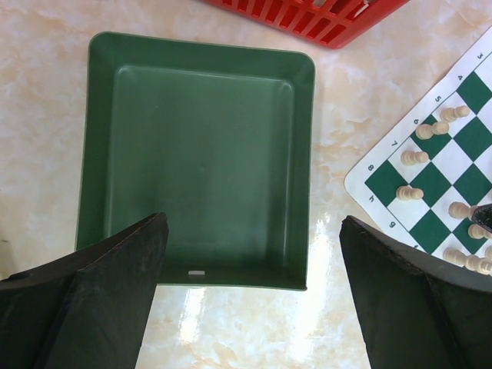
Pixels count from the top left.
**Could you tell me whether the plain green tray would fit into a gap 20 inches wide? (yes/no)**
Yes.

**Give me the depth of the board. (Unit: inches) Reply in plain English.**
The range from the camera to the board is 13.0 inches.

